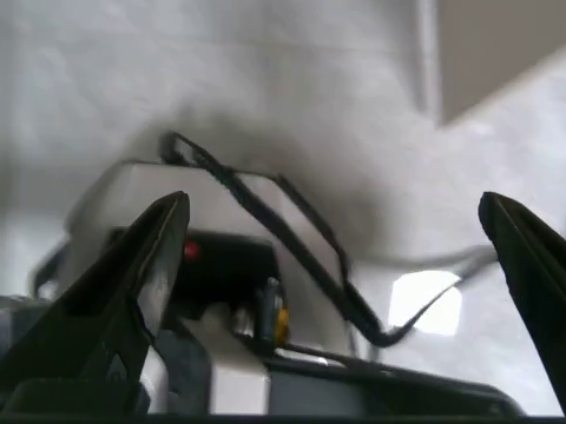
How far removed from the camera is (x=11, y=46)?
0.84 m

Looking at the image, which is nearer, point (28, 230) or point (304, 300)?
point (304, 300)

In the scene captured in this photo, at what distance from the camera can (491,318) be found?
28.78 inches

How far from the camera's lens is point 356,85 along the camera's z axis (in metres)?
0.74

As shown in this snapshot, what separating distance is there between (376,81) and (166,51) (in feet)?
1.42

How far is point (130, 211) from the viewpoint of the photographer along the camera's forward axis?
57.3 cm

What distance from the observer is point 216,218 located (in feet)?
1.80

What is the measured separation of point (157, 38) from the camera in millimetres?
808

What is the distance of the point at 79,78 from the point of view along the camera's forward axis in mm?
846

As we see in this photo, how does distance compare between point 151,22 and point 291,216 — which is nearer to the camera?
point 291,216

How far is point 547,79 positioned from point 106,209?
781 mm

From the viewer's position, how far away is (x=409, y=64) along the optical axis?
0.71 metres

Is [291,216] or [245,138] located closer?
[291,216]

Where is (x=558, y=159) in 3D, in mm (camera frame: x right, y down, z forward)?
(505, -97, 670)

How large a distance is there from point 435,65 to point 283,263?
0.48 m

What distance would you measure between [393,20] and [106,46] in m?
0.59

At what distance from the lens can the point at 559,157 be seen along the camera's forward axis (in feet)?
2.20

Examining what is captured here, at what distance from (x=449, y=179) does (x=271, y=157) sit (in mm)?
351

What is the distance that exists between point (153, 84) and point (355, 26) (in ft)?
1.40

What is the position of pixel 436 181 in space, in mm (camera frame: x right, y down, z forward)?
(295, -58, 721)

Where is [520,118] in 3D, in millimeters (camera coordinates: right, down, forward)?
(438, -174, 680)
